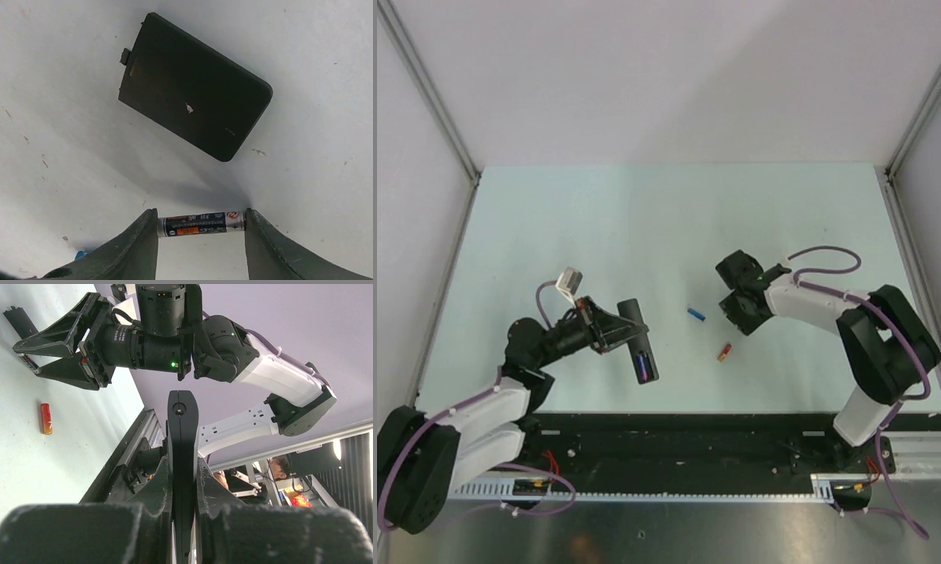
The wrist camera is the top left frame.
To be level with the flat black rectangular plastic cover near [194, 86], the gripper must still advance 0.023 m.
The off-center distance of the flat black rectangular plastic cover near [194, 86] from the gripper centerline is 0.003 m to the left.
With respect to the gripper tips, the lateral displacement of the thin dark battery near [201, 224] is 0.001 m to the left.
